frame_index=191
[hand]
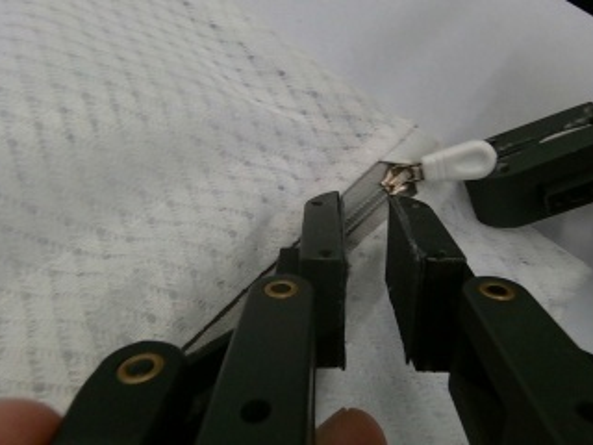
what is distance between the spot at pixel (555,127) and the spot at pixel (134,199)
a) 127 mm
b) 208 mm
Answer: a) 127 mm
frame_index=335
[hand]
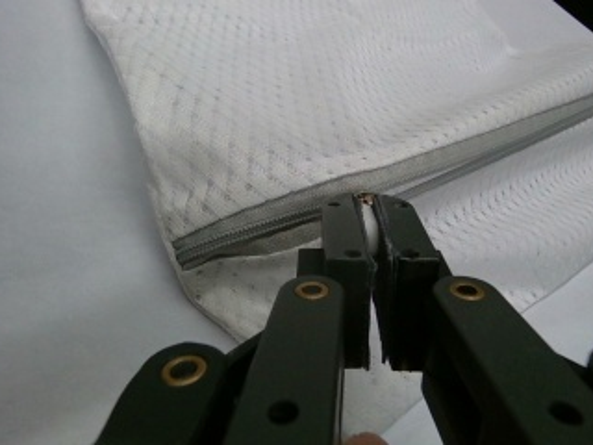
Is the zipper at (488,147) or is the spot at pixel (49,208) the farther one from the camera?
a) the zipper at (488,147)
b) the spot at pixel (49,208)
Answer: a) the zipper at (488,147)
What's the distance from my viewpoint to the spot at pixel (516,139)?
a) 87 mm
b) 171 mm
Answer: b) 171 mm
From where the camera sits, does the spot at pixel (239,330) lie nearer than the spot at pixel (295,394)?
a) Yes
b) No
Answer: b) No
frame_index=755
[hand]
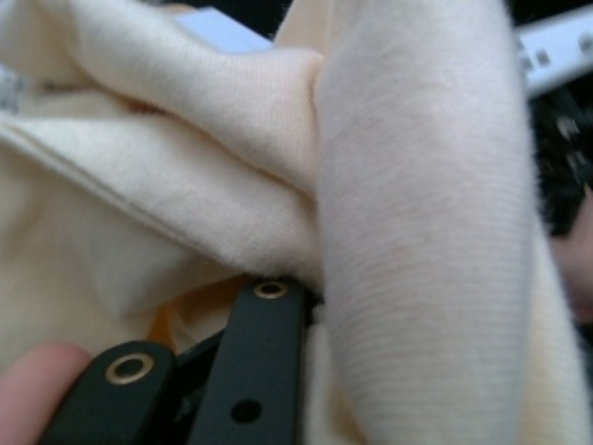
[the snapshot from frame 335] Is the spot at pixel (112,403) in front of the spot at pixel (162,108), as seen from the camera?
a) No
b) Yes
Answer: b) Yes
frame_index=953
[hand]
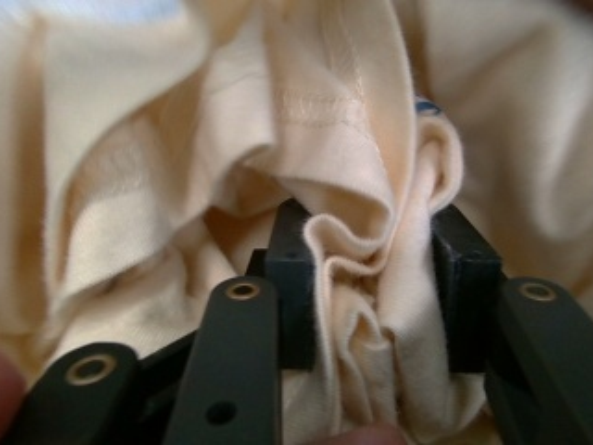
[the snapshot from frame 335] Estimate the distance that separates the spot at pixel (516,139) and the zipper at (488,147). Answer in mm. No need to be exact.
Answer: 20 mm
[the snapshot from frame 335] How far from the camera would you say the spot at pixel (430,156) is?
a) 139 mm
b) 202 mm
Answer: a) 139 mm
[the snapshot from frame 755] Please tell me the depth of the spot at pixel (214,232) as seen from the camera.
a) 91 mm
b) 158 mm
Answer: a) 91 mm
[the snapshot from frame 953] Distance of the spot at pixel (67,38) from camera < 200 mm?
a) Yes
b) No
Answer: a) Yes
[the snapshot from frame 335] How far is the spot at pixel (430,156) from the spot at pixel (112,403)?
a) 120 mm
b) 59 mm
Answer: a) 120 mm
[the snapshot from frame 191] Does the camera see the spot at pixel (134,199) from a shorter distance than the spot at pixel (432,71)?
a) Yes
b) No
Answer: a) Yes
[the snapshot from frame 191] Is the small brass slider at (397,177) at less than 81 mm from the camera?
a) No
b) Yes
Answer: a) No
